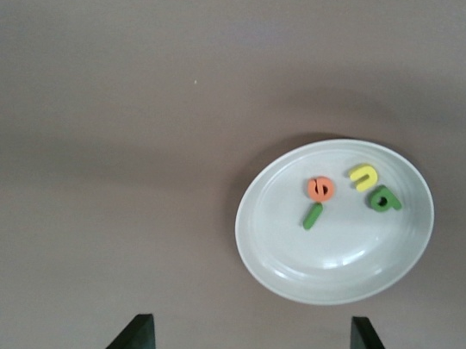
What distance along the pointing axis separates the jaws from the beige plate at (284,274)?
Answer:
8.4 in
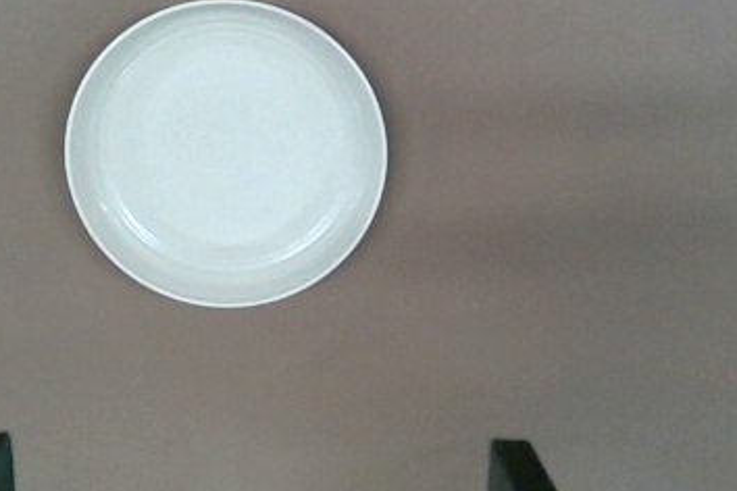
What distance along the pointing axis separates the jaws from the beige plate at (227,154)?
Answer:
14.2 in
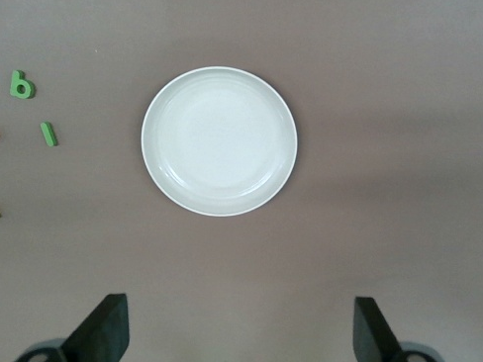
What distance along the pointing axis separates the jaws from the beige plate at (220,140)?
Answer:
14.0 in
